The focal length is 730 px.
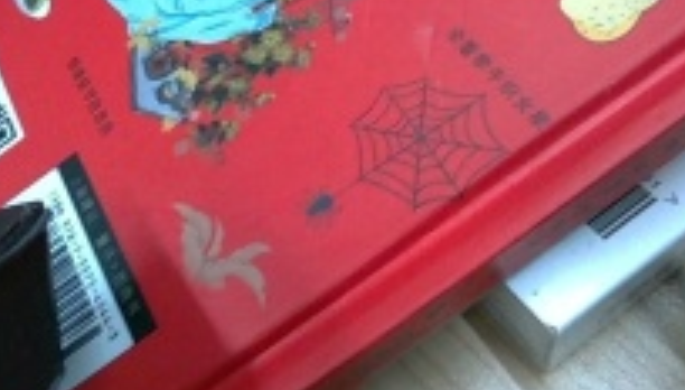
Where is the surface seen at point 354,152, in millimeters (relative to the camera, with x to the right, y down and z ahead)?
(1, -5, 84)

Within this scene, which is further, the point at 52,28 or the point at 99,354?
the point at 52,28

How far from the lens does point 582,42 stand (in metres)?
0.083

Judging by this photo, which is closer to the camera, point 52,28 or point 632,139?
point 632,139

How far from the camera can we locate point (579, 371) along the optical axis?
0.103 metres

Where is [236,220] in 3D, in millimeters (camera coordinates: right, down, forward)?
(-12, 3, 85)

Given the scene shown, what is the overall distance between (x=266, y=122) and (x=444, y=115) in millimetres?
22

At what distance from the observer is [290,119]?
8.9cm

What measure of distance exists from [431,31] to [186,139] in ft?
0.110

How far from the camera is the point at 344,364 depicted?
7.7cm

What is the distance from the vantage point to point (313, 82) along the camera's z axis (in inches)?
3.57

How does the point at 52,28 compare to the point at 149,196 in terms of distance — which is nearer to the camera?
the point at 149,196

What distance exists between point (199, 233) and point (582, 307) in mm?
48

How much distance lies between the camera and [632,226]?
9.5 cm

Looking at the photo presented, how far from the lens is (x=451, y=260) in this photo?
0.077 m

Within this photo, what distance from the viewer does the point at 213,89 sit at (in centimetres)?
9.5

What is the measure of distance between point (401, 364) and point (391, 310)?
0.110 ft

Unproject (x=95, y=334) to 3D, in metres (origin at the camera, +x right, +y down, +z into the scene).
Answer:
(-0.029, 0.016, 0.085)

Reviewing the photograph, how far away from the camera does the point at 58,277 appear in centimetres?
9.0

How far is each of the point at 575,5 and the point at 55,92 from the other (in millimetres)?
72

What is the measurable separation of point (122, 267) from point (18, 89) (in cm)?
3.9
